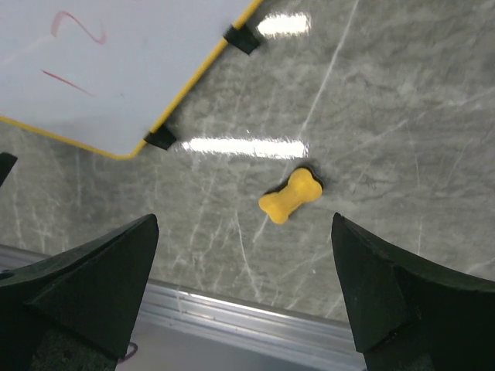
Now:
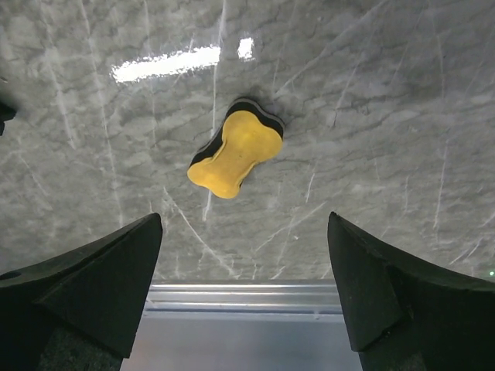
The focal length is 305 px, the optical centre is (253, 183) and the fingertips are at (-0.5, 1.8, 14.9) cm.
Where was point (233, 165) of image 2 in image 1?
[289, 201]
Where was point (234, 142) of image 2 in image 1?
[294, 186]
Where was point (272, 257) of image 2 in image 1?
[292, 287]
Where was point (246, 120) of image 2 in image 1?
[304, 174]
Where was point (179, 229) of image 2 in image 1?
[233, 246]
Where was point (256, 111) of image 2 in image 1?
[311, 171]
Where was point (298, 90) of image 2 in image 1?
[336, 166]
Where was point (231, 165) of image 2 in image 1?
[288, 200]
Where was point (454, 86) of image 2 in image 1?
[425, 184]
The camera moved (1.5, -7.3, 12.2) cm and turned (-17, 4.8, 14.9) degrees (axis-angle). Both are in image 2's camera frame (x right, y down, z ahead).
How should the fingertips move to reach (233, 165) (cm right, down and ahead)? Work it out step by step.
Same point in image 1: (289, 201)
Lens distortion: small
Without the rotation = (289, 201) rotated by (17, -4.8, -14.9) degrees = (256, 103)
Disparity in y = 103 - 165 = -62 px
Pixels from centre = 103 - 183 = -80 px
Depth = (focal length * move down - pixels from centre * move ahead) / disparity = (305 * (-7.3) - (-80) * 12.2) / (-62) = (-2226.5 - (-976)) / (-62) = -1250.5 / (-62) = 20.2 cm
Right of the camera = (x - centre x) * depth / focal length = (233 - 253) * 20.2 / 305 = -1.3 cm
Down from the camera = (y - centre y) * depth / focal length = (165 - 183) * 20.2 / 305 = -1.2 cm
Offset = (right, down, depth) - fingertips = (-1.3, -1.2, 20.2) - (-0.5, 1.8, 14.9) = (-0.8, -3.0, 5.3) cm
Would closing now pinch that exact spot? no
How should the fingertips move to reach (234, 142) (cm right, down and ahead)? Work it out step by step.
Same point in image 1: (294, 186)
Lens distortion: small
Without the rotation = (294, 186) rotated by (17, -4.8, -14.9) degrees = (257, 86)
Disparity in y = 86 - 142 = -56 px
Pixels from centre = 86 - 183 = -97 px
Depth = (focal length * move down - pixels from centre * move ahead) / disparity = (305 * (-7.3) - (-97) * 12.2) / (-56) = (-2226.5 - (-1183.4)) / (-56) = -1043.1 / (-56) = 18.6 cm
Right of the camera = (x - centre x) * depth / focal length = (234 - 253) * 18.6 / 305 = -1.2 cm
Down from the camera = (y - centre y) * depth / focal length = (142 - 183) * 18.6 / 305 = -2.5 cm
Offset = (right, down, depth) - fingertips = (-1.2, -2.5, 18.6) - (-0.5, 1.8, 14.9) = (-0.7, -4.3, 3.7) cm
Would closing now pinch that exact spot? no
